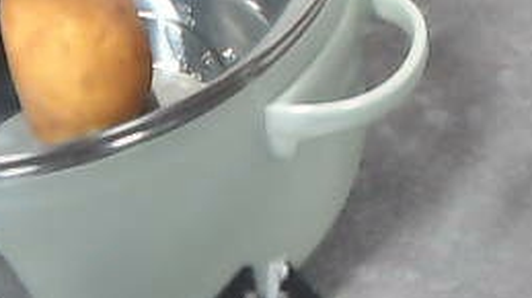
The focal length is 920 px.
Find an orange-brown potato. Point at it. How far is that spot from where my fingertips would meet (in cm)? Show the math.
Where the fingertips would meet: pixel (266, 289), depth: about 13.4 cm
Orange-brown potato: pixel (70, 25), depth: about 34.9 cm
Forward = object depth - fingertip depth = 34.9 - 13.4 = 21.5 cm
Right of the fingertips: about -7.4 cm
Down from the fingertips: about -5.8 cm
Distance = sqrt(forward^2 + right^2 + down^2) = sqrt(21.5^2 + (-7.4)^2 + (-5.8)^2) = 23.5 cm
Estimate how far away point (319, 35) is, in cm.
30.8
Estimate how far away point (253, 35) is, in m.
0.412
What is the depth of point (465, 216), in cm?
40.4
